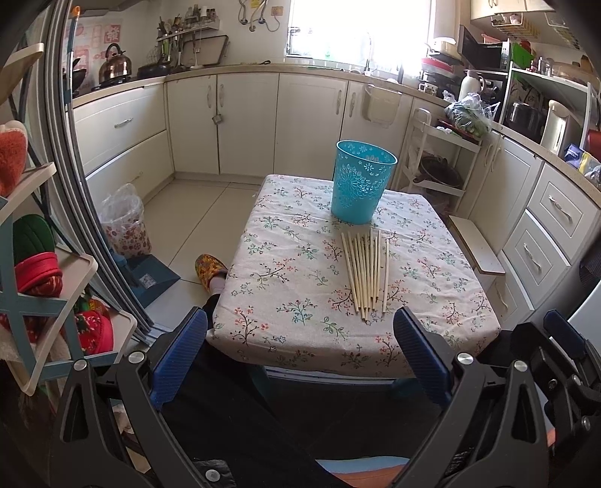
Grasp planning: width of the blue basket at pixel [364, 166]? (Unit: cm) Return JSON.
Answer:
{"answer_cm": 10.8}
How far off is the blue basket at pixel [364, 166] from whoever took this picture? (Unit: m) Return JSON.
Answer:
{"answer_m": 0.404}
